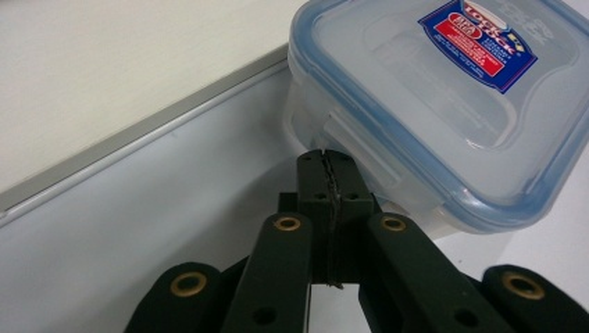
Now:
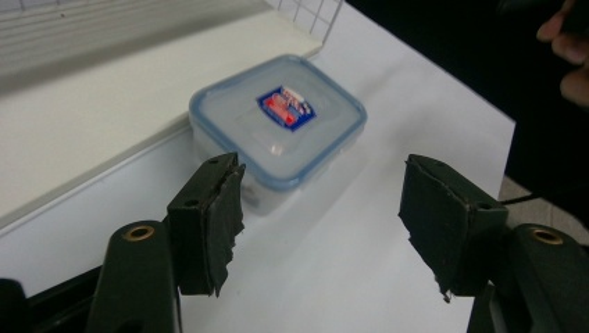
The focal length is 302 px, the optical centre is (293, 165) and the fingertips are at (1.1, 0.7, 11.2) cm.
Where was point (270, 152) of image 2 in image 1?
[463, 137]
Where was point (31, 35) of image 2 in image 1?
out of view
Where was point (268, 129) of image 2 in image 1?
[455, 84]
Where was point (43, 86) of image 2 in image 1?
out of view
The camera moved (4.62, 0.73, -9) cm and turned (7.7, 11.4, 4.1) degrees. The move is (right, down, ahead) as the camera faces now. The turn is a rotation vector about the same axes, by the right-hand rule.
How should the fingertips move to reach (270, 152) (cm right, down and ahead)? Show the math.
In image 1: (463, 137)
Lens distortion: small
With the camera's turn undone = (463, 137) rotated by (-7.7, -11.4, -4.1) degrees = (390, 169)
Shift in x = 390 - 270 = 120 px
Pixels from centre = 390 - 293 = 97 px
Depth = (focal length * move right - pixels from centre * move ahead) / shift = (302 * 4.62 - 97 * (-9)) / 120 = (1395.24 - (-873)) / 120 = 2268.24 / 120 = 18.9 cm
Right of the camera = (x - centre x) * depth / focal length = (270 - 293) * 18.9 / 302 = -1.4 cm
Down from the camera = (y - centre y) * depth / focal length = (152 - 165) * 18.9 / 302 = -0.8 cm
Offset = (right, down, depth) - fingertips = (-1.4, -0.8, 18.9) - (1.1, 0.7, 11.2) = (-2.5, -1.5, 7.7) cm
Between the fingers? no
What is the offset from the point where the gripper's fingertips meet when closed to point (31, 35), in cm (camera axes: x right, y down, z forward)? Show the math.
In image 1: out of view, so can't triangulate
Estimated depth ~ 22.5 cm
Right of the camera ~ -19.7 cm
Down from the camera ~ -9.8 cm
Offset = (right, down, depth) - fingertips = (-19.7, -9.8, 22.5) - (1.1, 0.7, 11.2) = (-20.8, -10.5, 11.3) cm
Between the fingers? no
